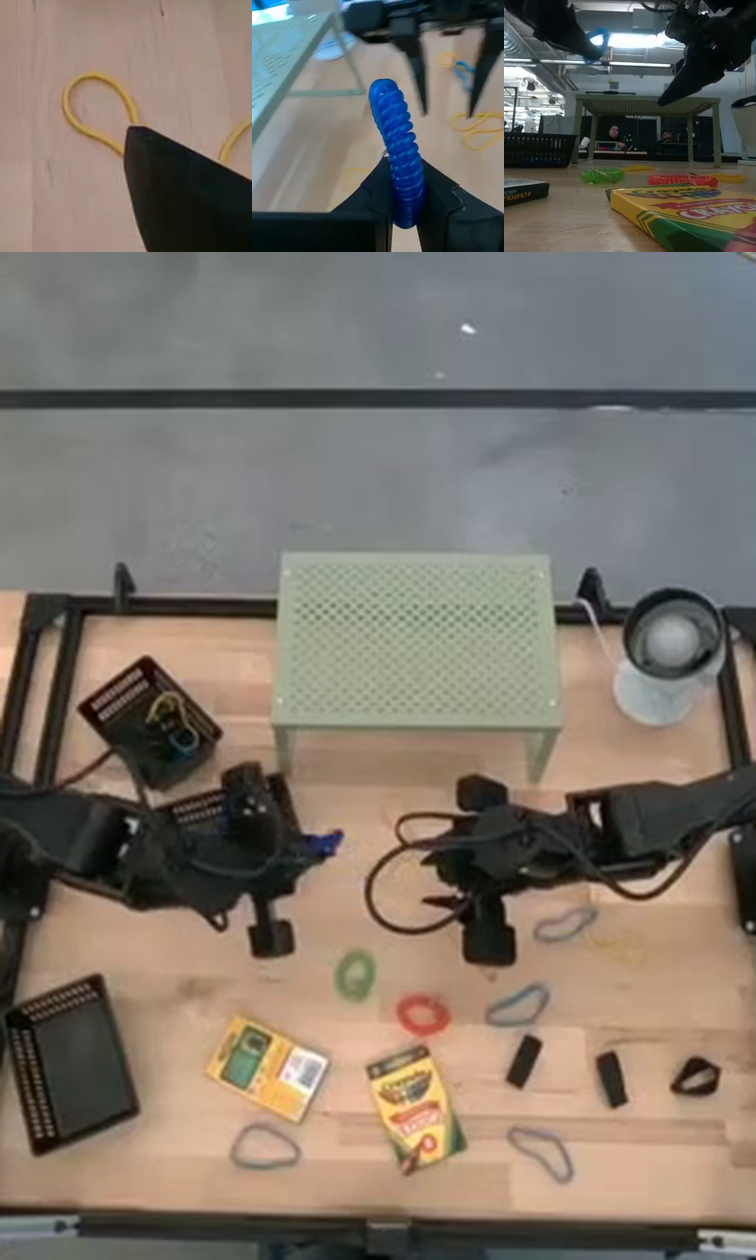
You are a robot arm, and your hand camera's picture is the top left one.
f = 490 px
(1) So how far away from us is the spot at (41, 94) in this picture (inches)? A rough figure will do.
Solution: Somewhere near 9 in.
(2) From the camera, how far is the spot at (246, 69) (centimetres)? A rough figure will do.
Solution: It's about 26 cm away.
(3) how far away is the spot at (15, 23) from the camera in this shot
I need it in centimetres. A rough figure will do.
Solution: Roughly 23 cm.
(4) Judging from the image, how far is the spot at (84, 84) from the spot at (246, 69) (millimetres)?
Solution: Around 82 mm, point to point.
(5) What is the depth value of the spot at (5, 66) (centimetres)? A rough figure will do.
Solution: I'd estimate 22 cm.
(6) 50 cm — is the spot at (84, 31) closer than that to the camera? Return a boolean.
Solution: True
